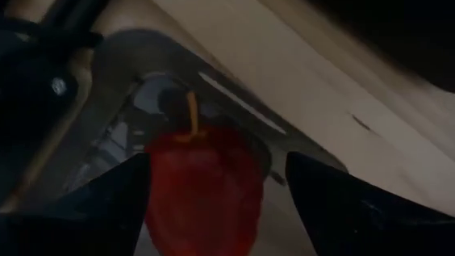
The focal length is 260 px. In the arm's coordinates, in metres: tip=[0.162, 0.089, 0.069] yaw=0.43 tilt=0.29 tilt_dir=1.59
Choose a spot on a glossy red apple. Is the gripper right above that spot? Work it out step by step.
Glossy red apple: at (204, 189)
Going straight down, the gripper lands at: (213, 152)
Gap right in the picture ≈ -0.005 m
Gap up in the picture ≈ -0.019 m
Picture right, in the arm's axes = (cos(yaw), sin(yaw)) = (cos(0.43), sin(0.43)) = (0.909, 0.417)
Picture up, in the arm's axes = (-sin(yaw), cos(yaw)) = (-0.417, 0.909)
Move = gap right * picture right + gap up * picture up = -0.005 * (0.909, 0.417) + (-0.019) * (-0.417, 0.909) = (0.003, -0.019) m
New position = tip + move = (0.162, 0.089) + (0.003, -0.019) = (0.165, 0.070) m
Length of the move = sqrt(0.003^2 + (-0.019)^2) = 0.019 m
Lined up (within 0.02 m)? 0.019 < 0.02, so yes
